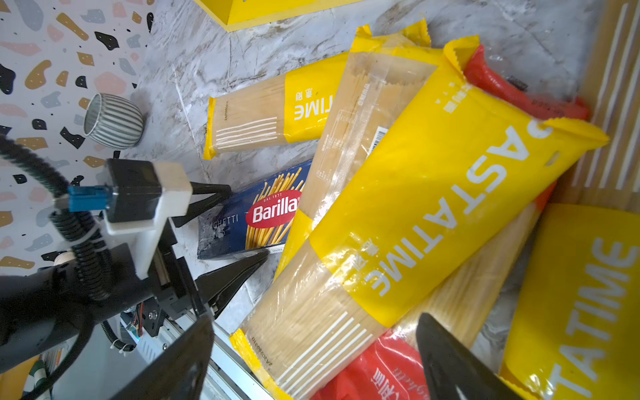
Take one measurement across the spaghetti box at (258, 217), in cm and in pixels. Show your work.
Actual span ≈ 8.3 cm
Edges: (245, 188), (274, 252)
Apparent span = √((274 - 245)² + (252 - 188)²) = 70 px
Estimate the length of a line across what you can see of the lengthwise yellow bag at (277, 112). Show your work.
Actual span ≈ 8.4 cm
Edges: (267, 79), (288, 143)
Apparent span = √((288 - 267)² + (143 - 79)²) = 67 px
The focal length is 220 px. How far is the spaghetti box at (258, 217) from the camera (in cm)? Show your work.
Depth = focal length · actual span / apparent span = 220 · 8.3 / 70 = 26.1 cm
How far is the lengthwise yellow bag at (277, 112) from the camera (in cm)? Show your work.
Depth = focal length · actual span / apparent span = 220 · 8.4 / 67 = 27.6 cm
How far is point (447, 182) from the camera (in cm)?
12.8
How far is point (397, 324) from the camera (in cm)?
15.9
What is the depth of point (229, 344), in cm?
29.0
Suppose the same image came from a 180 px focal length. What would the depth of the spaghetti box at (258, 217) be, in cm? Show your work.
Depth = focal length · actual span / apparent span = 180 · 8.3 / 70 = 21.3 cm
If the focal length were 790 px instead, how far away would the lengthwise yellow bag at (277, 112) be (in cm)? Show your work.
Depth = focal length · actual span / apparent span = 790 · 8.4 / 67 = 99.0 cm
